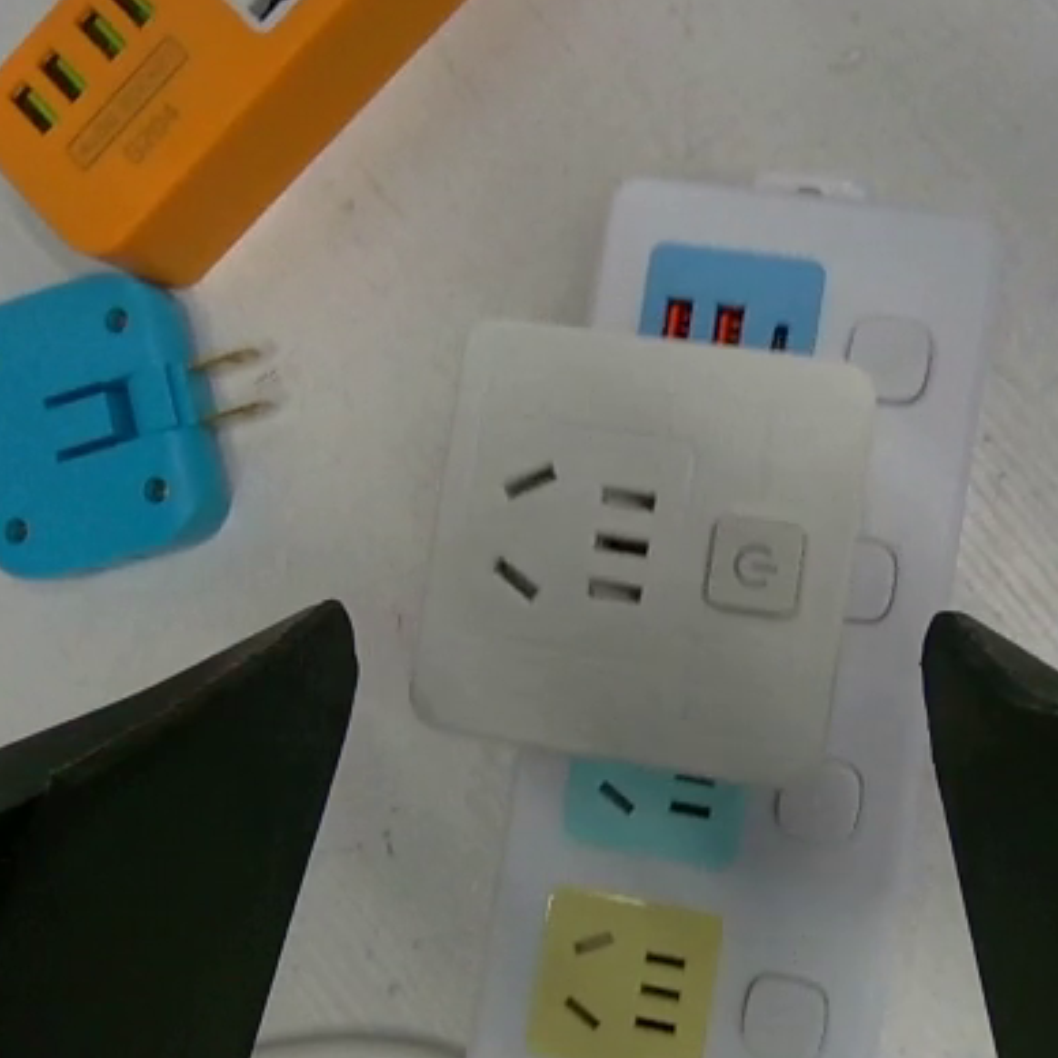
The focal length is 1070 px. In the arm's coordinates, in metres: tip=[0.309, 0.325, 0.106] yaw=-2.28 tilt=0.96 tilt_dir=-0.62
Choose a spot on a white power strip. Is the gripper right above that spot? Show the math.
White power strip: pixel (688, 958)
Going straight down, the gripper lands at: (634, 636)
Gap right in the image ≈ 0.000 m
Gap up in the image ≈ -0.065 m
Image right, in the arm's axes = (cos(yaw), sin(yaw)) = (cos(-2.28), sin(-2.28)) = (-0.651, -0.759)
Image up, in the arm's axes = (-sin(yaw), cos(yaw)) = (0.759, -0.651)
Move = gap right × image right + gap up × image up = 0.000 × (-0.651, -0.759) + (-0.065) × (0.759, -0.651) = (-0.049, 0.042) m
Goal = tip + move = (0.309, 0.325) + (-0.049, 0.042) = (0.260, 0.367) m
Length of the move = √((-0.049)² + 0.042²) = 0.065 m
Lined up (within 0.02 m)? 0.065 ≥ 0.02, so no
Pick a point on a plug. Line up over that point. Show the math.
Plug: pixel (653, 500)
Going straight down, the gripper lands at: (634, 636)
Gap right in the image ≈ 0.003 m
Gap up in the image ≈ 0.018 m
Image right, in the arm's axes = (cos(yaw), sin(yaw)) = (cos(-2.28), sin(-2.28)) = (-0.651, -0.759)
Image up, in the arm's axes = (-sin(yaw), cos(yaw)) = (0.759, -0.651)
Move = gap right × image right + gap up × image up = 0.003 × (-0.651, -0.759) + 0.018 × (0.759, -0.651) = (0.012, -0.014) m
Goal = tip + move = (0.309, 0.325) + (0.012, -0.014) = (0.321, 0.311) m
Length of the move = √(0.012² + (-0.014)²) = 0.018 m
Lined up before moving (within 0.02 m)? 0.018 < 0.02, so yes
